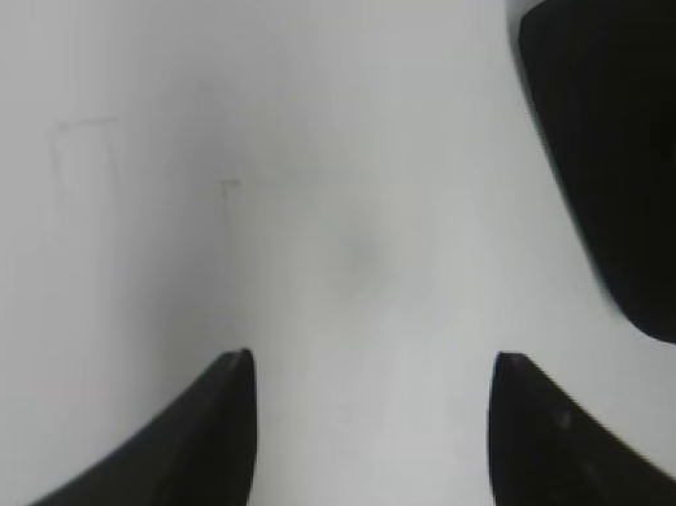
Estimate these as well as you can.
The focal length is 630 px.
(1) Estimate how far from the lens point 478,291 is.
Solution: 29.6 centimeters.
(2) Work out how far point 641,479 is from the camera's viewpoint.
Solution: 7.8 centimeters.
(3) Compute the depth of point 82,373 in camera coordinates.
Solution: 31.7 centimeters.
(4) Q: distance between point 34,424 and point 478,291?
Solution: 22.4 centimeters.
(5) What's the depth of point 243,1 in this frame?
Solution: 29.9 centimeters.
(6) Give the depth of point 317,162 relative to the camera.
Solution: 30.0 centimeters.
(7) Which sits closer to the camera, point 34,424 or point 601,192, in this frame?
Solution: Point 601,192.
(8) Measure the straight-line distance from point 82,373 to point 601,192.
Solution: 25.3 centimeters.
